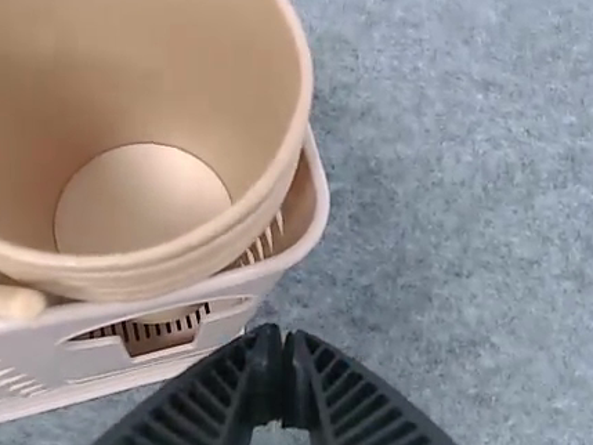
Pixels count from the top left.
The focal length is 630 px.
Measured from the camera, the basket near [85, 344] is 0.166 m away.
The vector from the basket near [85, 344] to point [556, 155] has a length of 0.282 m.
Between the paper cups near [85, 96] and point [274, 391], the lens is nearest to point [274, 391].
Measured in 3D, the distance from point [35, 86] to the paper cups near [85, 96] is 0.016 m.
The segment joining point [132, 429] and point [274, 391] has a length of 0.035 m.
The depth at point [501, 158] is 0.344 m.
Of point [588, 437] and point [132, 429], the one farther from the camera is point [588, 437].
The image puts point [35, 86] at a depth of 0.152 m.
